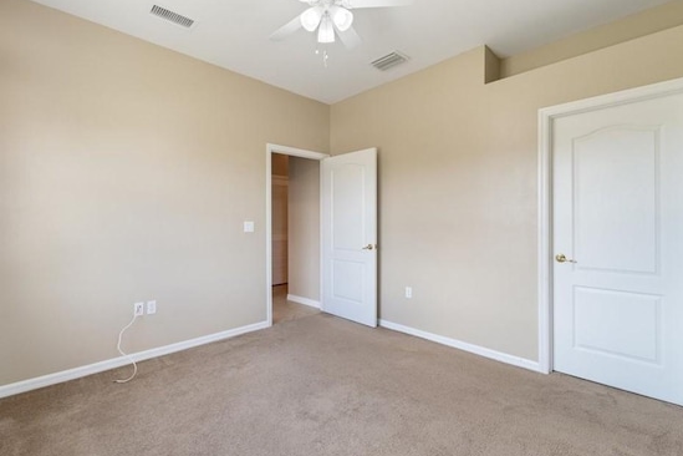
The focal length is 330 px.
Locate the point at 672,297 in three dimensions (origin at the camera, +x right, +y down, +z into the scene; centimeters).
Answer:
(222, 47, 228)

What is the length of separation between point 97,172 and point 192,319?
1.56 m

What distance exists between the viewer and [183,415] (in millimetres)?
2025

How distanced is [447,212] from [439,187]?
27 centimetres

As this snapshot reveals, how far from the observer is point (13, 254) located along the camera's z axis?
221 centimetres

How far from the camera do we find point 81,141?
2.50 m

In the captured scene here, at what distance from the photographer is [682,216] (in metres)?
2.23

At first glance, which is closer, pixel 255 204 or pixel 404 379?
pixel 404 379

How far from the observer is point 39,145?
2.32 m

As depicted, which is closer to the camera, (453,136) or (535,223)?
(535,223)

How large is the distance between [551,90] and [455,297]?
1.96 metres

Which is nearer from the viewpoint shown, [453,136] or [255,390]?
[255,390]

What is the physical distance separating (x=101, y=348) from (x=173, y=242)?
40.7 inches

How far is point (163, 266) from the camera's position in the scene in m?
2.96

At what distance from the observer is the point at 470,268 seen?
317 cm

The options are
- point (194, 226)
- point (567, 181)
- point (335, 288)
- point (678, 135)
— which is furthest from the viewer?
point (335, 288)

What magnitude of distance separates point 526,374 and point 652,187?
1.64 m

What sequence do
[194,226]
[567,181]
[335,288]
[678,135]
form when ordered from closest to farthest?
[678,135] < [567,181] < [194,226] < [335,288]

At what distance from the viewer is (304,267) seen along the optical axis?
499 centimetres

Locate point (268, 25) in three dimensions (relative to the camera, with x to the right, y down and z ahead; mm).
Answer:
(-613, -1670, 2680)

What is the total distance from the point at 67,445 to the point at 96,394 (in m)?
0.58

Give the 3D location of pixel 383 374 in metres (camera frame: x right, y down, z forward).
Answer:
(0.34, 1.19, 2.66)

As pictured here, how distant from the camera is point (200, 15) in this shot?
2.54 m
